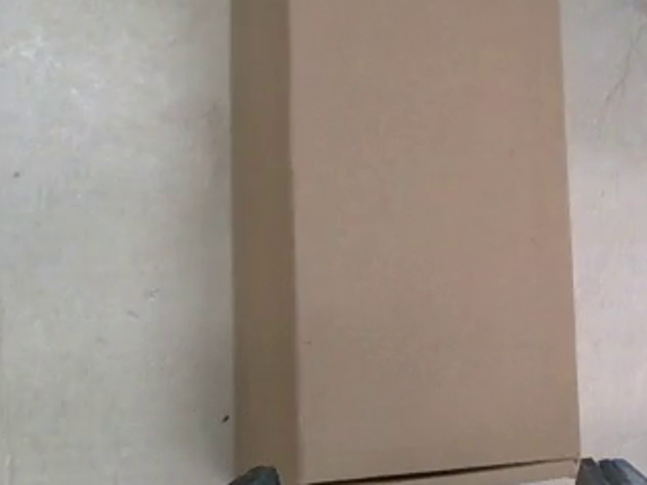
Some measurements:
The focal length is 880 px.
Is pixel 543,222 nearer than 10 centimetres to the camera or not? No
How far does the camera sit from pixel 68,406? 25.1 centimetres
I need to know: is pixel 48,373 over 50 centimetres from the camera? No
What distance is pixel 316,224 from the camera at? 23.0 centimetres
Estimate depth: pixel 279,350. 23.3 centimetres
Would you say pixel 318,312 sits under 10 centimetres away from the camera? No
